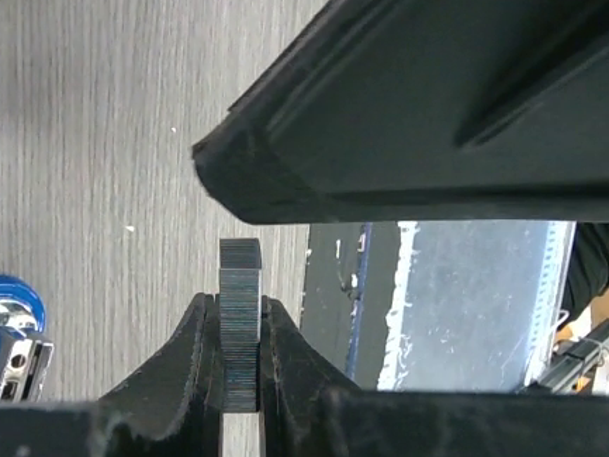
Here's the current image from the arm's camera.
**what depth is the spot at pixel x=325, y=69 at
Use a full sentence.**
Relative to the camera, the spot at pixel x=325, y=69 sits at a depth of 0.071 m.

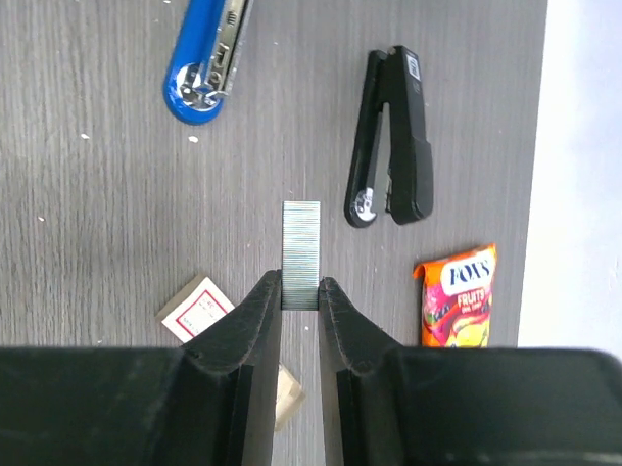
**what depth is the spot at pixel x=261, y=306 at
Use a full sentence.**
Relative to the camera, the spot at pixel x=261, y=306 sits at a depth of 0.107 m.

